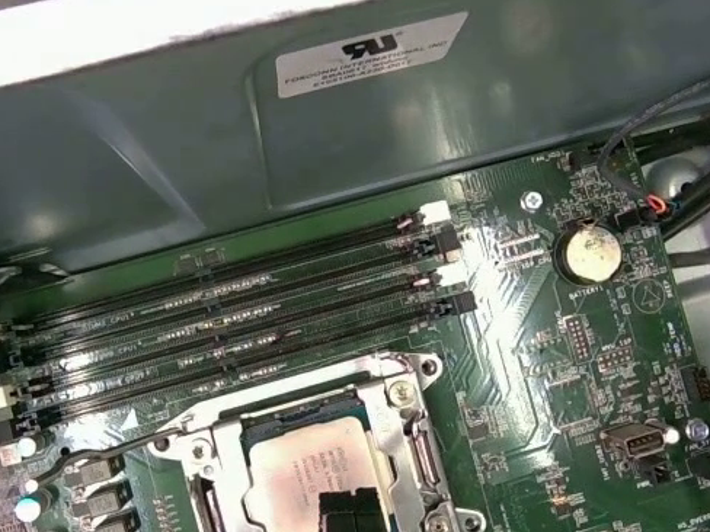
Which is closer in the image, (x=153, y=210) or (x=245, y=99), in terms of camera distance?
(x=245, y=99)

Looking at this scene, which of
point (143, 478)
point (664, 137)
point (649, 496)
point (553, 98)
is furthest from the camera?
point (664, 137)

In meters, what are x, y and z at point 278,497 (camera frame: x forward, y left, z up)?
(0.183, 0.025, -0.075)

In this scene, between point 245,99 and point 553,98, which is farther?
point 553,98

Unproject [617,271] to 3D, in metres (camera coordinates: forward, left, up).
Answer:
(0.210, -0.093, -0.002)

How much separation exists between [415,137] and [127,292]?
0.108 meters

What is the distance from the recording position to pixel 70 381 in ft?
0.604

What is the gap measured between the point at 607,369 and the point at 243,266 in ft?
0.438

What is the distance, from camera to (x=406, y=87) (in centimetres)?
11.3

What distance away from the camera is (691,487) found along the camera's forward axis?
8.22 inches

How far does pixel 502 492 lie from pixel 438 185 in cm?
10.9

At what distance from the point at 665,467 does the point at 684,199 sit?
10.0 centimetres

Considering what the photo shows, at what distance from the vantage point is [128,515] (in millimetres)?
183

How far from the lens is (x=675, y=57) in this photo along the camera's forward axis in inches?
5.99

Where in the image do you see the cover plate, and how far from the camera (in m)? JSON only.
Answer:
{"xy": [408, 438], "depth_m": 0.191}

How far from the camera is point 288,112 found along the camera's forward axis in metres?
0.107

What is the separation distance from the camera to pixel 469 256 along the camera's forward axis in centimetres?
20.6

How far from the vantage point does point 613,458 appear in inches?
8.12
